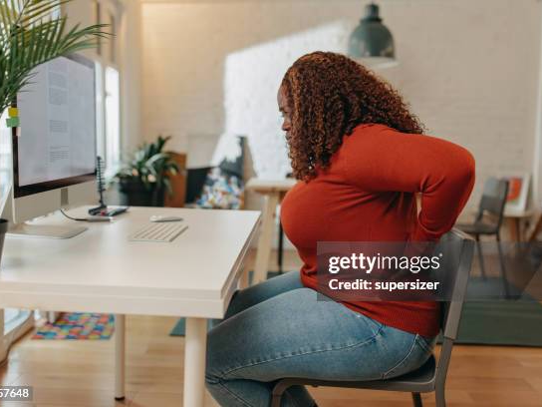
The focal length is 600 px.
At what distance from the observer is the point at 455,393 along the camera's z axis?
7.74 feet

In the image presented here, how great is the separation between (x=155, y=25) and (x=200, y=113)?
2.90 ft

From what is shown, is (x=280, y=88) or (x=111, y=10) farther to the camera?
(x=111, y=10)

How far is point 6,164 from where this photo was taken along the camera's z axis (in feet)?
10.1

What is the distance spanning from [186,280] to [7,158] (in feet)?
7.39

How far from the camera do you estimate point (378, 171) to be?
125cm

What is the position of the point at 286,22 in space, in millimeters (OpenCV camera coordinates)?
(139, -1630, 5432)

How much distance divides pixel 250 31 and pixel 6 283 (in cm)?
464

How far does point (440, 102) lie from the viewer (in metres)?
5.41

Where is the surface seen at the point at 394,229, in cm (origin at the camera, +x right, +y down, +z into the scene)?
(28, 6, 136)

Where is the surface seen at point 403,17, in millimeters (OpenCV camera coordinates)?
(1166, -1642, 5342)

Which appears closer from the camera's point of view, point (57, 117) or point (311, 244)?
point (311, 244)

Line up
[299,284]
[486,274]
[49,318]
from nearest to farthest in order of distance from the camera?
[299,284]
[49,318]
[486,274]

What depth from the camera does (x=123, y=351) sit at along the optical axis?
214cm

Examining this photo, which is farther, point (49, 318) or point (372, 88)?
point (49, 318)

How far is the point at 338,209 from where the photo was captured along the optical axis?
1.35 meters

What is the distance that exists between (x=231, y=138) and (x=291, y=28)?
112cm

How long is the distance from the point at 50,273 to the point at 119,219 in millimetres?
809

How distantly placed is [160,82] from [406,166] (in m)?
4.58

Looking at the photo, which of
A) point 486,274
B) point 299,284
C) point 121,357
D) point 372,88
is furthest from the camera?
point 486,274

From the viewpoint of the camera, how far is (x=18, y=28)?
1.25 metres

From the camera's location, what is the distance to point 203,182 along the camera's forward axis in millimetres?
5246

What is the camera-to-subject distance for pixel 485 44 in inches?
211
